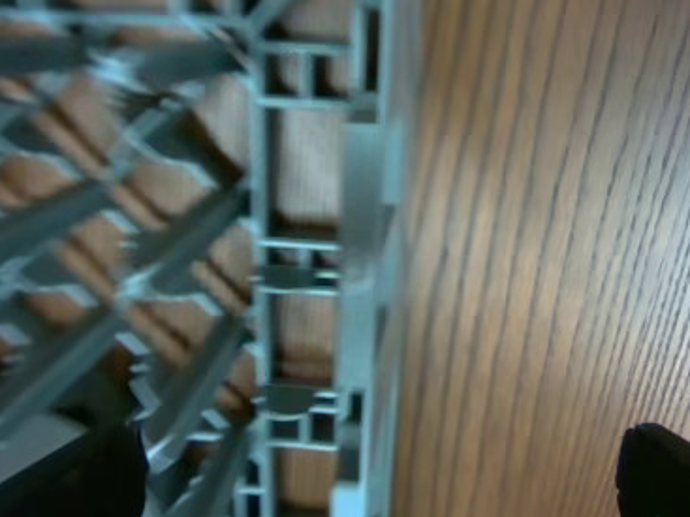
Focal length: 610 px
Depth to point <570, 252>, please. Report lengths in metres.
It's 0.239 metres away.

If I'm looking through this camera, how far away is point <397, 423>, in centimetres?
Roughly 27.4 centimetres.

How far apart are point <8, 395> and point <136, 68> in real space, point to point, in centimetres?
roughly 12.1 centimetres

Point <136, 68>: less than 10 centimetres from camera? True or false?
false

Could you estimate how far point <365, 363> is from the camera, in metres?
Depth: 0.155 metres.

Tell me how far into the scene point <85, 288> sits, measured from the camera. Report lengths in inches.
It's about 10.5 inches away.

